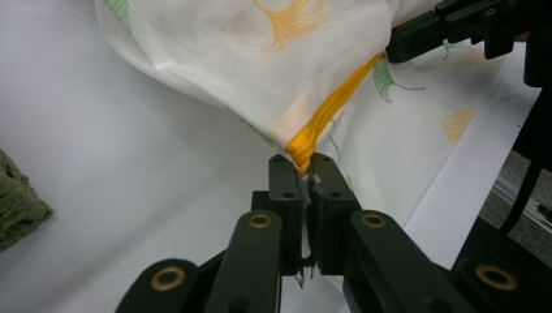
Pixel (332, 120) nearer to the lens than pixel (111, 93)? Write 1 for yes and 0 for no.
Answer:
1
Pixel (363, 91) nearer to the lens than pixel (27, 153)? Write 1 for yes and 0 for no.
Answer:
0
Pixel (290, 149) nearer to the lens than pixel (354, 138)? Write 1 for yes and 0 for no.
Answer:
1
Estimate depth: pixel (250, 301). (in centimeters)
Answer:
Approximately 4.9 cm
